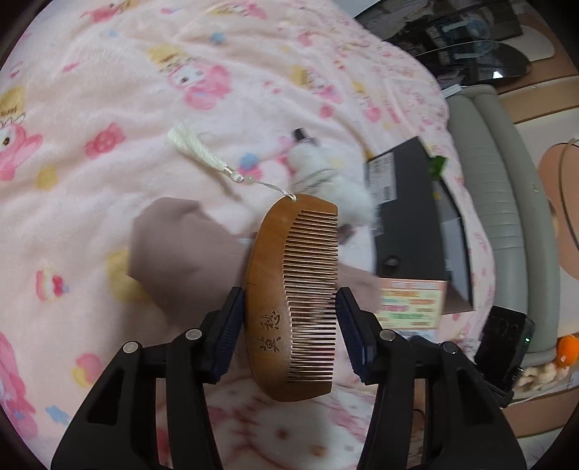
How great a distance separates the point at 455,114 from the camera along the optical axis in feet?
2.83

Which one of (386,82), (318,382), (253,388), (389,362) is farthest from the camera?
(386,82)

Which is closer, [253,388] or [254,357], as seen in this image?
[254,357]

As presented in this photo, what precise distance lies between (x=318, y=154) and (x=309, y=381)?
0.19m

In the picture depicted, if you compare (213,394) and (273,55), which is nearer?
(213,394)

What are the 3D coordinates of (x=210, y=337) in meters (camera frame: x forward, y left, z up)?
(0.076, 0.030, -0.039)

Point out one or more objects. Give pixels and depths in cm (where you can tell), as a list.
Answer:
- crumpled taupe cloth (180, 249)
- pink cartoon-print blanket (108, 90)
- cream tassel (197, 154): 16.0 cm
- wooden comb (295, 289): 11.7 cm

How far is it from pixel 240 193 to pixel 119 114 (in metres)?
0.13

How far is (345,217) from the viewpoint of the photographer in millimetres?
207

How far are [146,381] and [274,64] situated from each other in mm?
348

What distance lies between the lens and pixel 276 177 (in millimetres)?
213

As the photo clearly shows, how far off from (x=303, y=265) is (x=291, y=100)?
23.3 cm

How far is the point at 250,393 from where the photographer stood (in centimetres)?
13.3

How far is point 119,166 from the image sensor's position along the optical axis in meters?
0.12

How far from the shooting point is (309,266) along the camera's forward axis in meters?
0.12

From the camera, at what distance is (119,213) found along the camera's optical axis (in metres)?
0.12

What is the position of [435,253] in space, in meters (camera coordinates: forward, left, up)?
(0.210, -0.169, -0.020)

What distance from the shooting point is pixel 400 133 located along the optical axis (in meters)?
0.48
